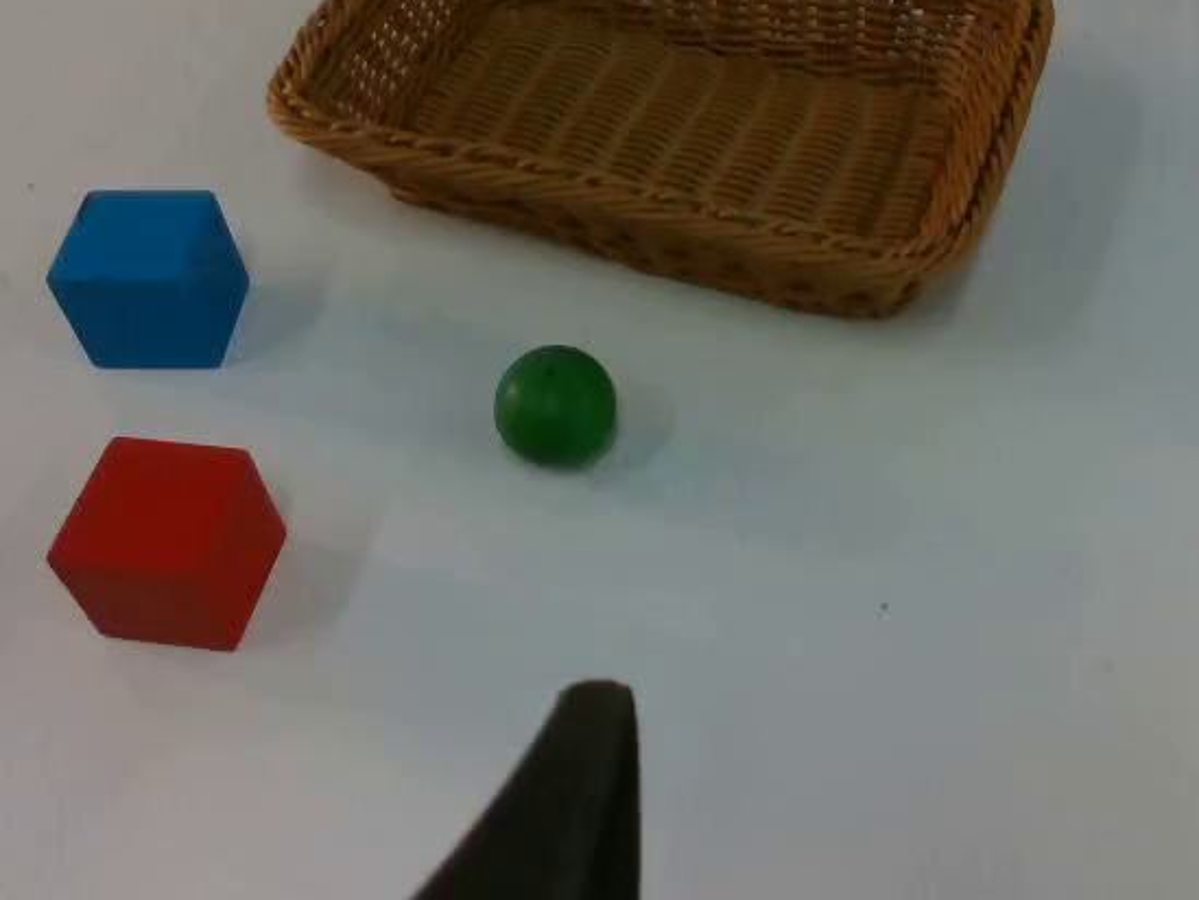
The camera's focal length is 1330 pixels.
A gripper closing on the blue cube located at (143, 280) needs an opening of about 8 cm.
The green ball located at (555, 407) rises 4 cm from the work surface.
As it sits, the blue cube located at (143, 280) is 5 cm tall.
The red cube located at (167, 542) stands 5 cm high.
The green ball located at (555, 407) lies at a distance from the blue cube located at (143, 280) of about 16 cm.
